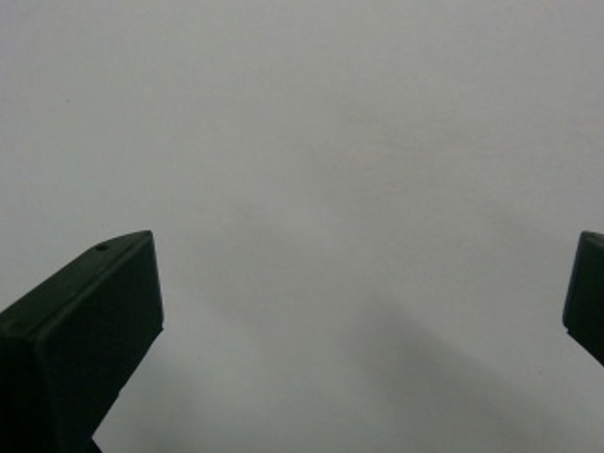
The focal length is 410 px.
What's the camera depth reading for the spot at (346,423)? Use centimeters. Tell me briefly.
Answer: The depth is 13.6 cm.
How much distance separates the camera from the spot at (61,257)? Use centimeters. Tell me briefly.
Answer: I'd estimate 17.6 cm.
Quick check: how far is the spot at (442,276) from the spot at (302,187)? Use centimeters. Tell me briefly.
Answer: I'd say 6.8 cm.
